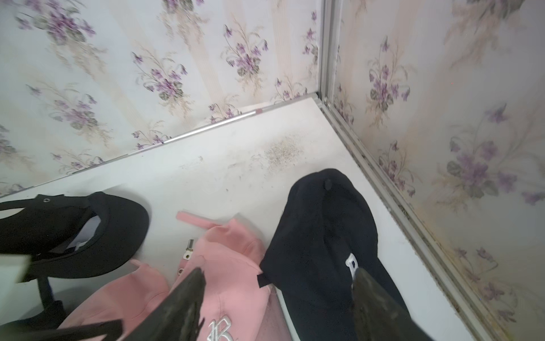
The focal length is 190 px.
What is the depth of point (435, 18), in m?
0.264
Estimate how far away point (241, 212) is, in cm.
40.5
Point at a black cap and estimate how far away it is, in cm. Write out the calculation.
Position in the image: (326, 229)
Edge pixels: (259, 284), (377, 240)
Size in pixels = √((377 − 259)² + (284 − 240)²) = 126 px
True size ≈ 18.4 cm
Depth = focal length × true size / size in pixels = 190 × 18.4 / 126 = 27.7 cm
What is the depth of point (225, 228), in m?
0.361
